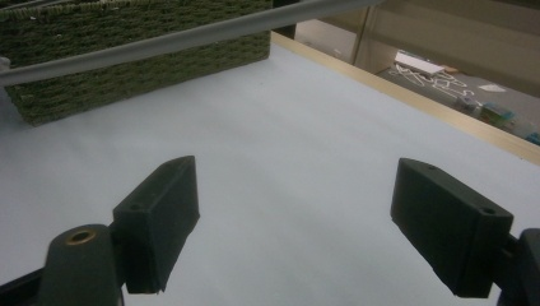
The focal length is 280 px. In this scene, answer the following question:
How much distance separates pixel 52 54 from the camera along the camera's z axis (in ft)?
0.99

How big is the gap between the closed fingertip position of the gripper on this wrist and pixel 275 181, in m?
0.17

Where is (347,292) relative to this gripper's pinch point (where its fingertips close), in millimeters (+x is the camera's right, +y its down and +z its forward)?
(49, 96, 91)

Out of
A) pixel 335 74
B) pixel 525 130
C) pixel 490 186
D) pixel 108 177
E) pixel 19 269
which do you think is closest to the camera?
pixel 19 269

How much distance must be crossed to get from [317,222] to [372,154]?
0.12 metres

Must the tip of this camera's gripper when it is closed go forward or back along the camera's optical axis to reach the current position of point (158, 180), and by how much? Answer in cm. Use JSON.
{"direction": "back", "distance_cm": 3.3}

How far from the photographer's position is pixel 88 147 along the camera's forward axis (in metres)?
0.30

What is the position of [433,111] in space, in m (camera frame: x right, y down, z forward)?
(0.267, -0.068, 0.448)

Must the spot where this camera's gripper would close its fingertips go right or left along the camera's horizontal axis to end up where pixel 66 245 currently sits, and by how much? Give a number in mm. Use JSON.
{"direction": "left", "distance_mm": 52}

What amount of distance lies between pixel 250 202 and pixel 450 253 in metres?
0.20

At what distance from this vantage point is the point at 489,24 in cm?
123.6

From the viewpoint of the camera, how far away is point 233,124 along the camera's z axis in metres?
0.35

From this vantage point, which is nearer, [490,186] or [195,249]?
[195,249]

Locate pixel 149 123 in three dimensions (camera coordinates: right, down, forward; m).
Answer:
(-0.149, -0.038, 0.345)

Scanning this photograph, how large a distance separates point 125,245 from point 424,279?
22.8 cm

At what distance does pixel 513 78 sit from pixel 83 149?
167.1 cm

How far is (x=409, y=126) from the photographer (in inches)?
14.82

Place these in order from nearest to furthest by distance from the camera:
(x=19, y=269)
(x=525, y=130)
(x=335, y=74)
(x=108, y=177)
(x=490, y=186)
(x=19, y=269)
(x=108, y=177)
(x=490, y=186)
(x=335, y=74)
(x=525, y=130)

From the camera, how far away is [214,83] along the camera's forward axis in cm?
43.0

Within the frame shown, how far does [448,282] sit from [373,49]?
2.03 m

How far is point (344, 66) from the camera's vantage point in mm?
553

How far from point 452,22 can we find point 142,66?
1515mm

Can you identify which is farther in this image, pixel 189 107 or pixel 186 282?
pixel 189 107

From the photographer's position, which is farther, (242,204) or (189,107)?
(189,107)

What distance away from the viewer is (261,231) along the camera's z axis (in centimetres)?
23.9

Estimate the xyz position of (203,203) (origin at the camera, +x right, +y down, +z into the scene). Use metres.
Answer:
(-0.061, 0.047, 0.257)

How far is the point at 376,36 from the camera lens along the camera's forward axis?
5.409 feet
